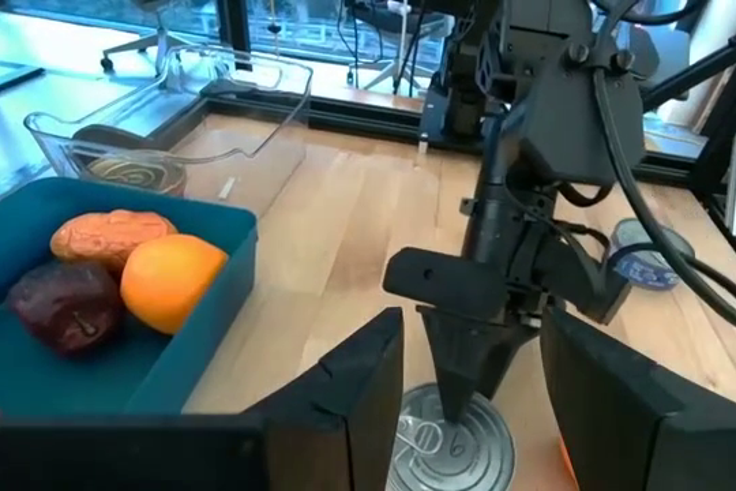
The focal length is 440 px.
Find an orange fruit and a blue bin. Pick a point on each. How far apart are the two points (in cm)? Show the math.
Orange fruit: pixel (175, 263), depth ≈ 31.4 cm
Blue bin: pixel (117, 390), depth ≈ 30.2 cm
Gap in the image plane ≈ 9.3 cm
Depth gap = 31.4 − 30.2 = 1.2 cm
Total distance = √(gap in the image plane² + depth gap²) = √(9.3² + 1.2²) = 9.4 cm
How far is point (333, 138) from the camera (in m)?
0.632
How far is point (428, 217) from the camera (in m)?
0.518
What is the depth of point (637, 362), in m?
0.076
